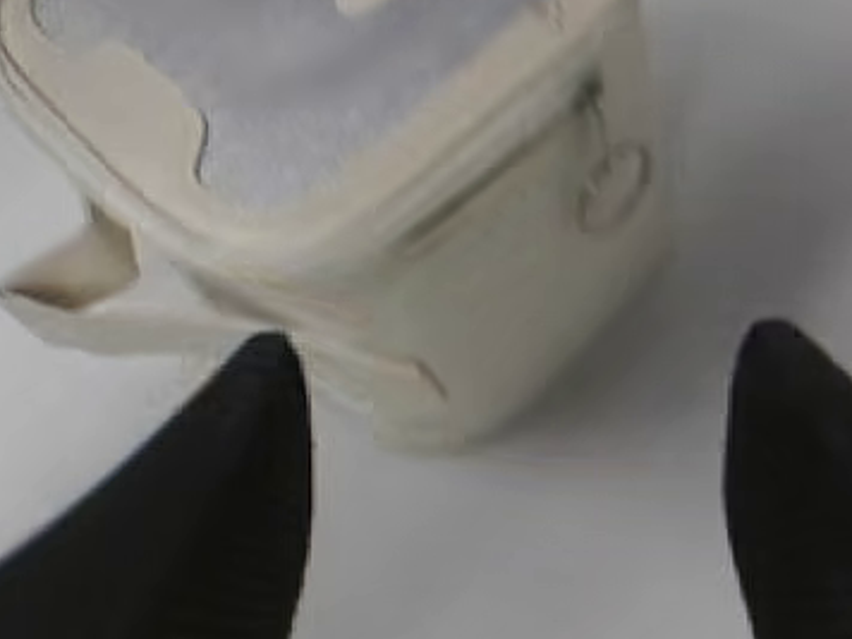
| required lateral move for the bag near (333, 80) | left |
| end effector approach distance the bag near (333, 80) (cm) | 17.7 |
